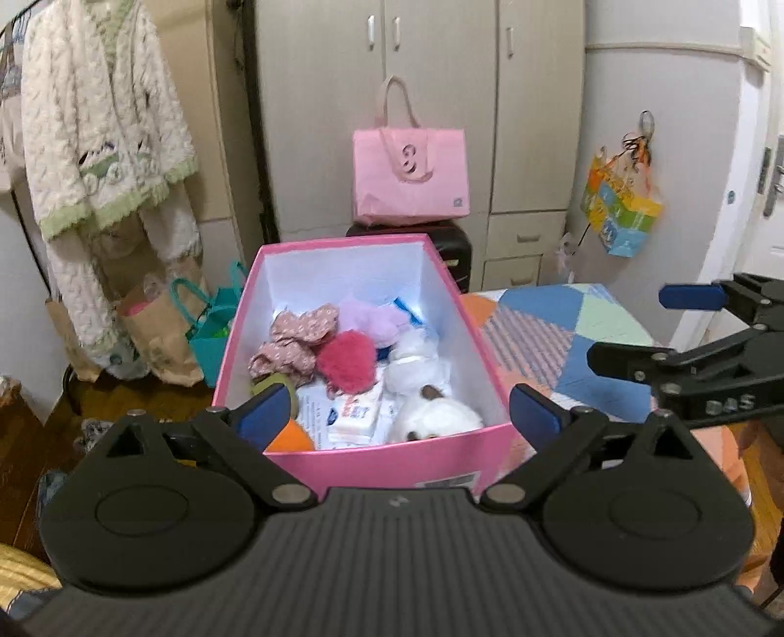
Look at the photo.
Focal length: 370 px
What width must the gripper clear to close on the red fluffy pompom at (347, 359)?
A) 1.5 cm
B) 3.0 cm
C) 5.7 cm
C

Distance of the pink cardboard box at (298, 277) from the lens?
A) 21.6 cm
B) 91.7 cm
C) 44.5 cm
C

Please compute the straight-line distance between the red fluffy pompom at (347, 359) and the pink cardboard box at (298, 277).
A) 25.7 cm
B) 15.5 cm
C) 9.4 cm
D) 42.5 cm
B

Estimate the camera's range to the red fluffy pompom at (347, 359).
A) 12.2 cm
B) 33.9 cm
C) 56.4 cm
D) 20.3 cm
B

